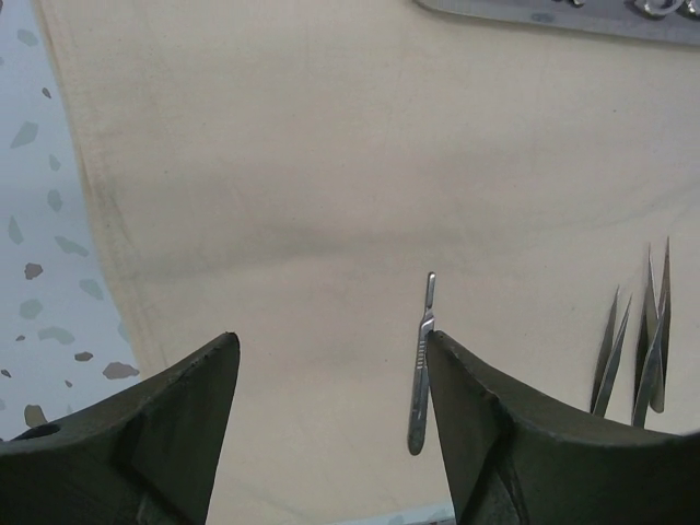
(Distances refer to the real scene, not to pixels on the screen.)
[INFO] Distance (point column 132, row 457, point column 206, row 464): 4.1 centimeters
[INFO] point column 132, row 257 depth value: 24.2 centimeters
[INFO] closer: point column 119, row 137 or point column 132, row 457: Point column 132, row 457
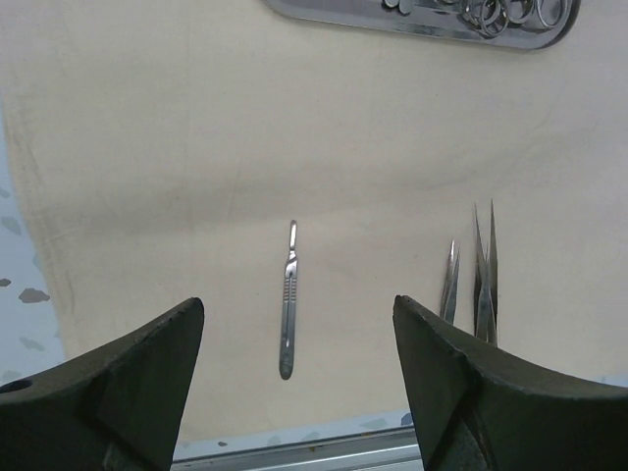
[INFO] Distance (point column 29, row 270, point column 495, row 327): 38.0 centimeters
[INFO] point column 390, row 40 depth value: 27.9 centimeters
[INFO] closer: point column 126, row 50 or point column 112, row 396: Point column 112, row 396
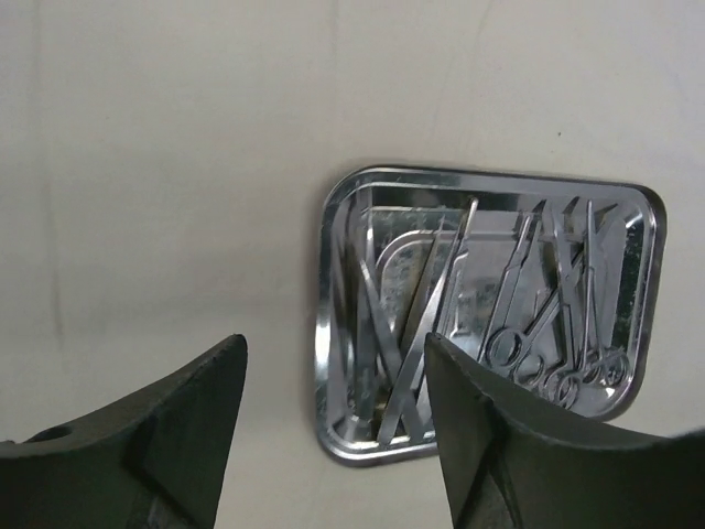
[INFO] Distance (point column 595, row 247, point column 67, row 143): 29.6 centimeters
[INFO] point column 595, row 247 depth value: 27.9 centimeters
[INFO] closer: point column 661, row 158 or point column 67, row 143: Point column 67, row 143
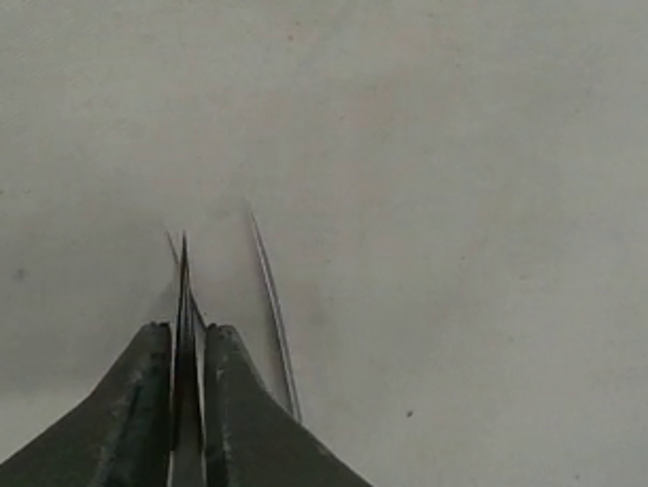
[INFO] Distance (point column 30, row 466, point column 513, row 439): 13.6 centimeters
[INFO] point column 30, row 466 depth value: 8.5 centimeters
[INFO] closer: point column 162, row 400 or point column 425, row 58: Point column 162, row 400
